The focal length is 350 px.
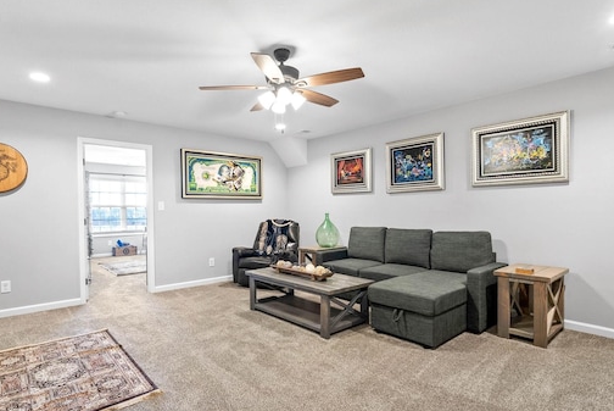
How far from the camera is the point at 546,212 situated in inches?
139

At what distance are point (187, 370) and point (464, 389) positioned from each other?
1.83m

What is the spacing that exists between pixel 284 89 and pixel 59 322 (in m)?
3.19

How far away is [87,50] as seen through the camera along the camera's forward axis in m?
2.49

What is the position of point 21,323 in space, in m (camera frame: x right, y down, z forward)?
(-2.86, 1.18, 3.30)

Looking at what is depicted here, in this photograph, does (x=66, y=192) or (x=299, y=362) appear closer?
(x=299, y=362)

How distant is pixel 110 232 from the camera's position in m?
8.73

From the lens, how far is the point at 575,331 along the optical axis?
3.33 m

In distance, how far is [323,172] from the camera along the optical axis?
18.8ft

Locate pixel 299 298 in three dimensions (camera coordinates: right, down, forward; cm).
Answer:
(-11, 111, 420)

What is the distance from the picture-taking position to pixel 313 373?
7.81 ft

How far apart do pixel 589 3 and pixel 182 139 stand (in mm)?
4441

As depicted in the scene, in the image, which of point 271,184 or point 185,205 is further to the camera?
point 271,184

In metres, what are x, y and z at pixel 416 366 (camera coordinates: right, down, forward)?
(0.77, 1.14, 2.54)

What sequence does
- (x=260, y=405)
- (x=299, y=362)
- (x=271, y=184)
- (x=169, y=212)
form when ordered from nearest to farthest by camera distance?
(x=260, y=405) < (x=299, y=362) < (x=169, y=212) < (x=271, y=184)

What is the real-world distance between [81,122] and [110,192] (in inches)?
212

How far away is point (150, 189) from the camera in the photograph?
4.58m

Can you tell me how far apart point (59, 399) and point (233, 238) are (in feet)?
11.7

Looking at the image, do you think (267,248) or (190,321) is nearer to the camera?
(190,321)

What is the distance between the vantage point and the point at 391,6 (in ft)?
6.94

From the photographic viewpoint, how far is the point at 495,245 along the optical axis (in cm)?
386

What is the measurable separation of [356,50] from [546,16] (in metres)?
1.19

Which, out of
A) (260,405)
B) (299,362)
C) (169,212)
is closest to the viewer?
(260,405)
